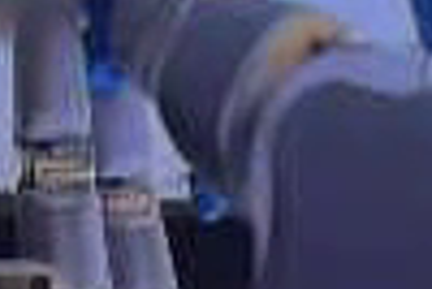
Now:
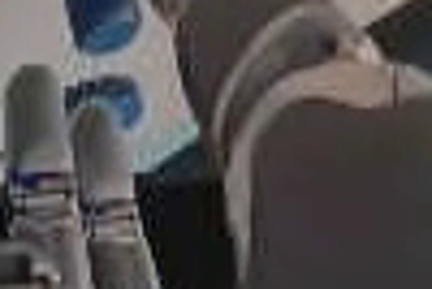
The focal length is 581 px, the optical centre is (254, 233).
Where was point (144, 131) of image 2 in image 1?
hidden
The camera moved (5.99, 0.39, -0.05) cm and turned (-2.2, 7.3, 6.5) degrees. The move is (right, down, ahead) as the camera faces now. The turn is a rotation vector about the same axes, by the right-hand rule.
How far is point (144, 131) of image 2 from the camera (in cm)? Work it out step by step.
In image 1: hidden, so can't triangulate
Depth by eye ≈ 35.1 cm
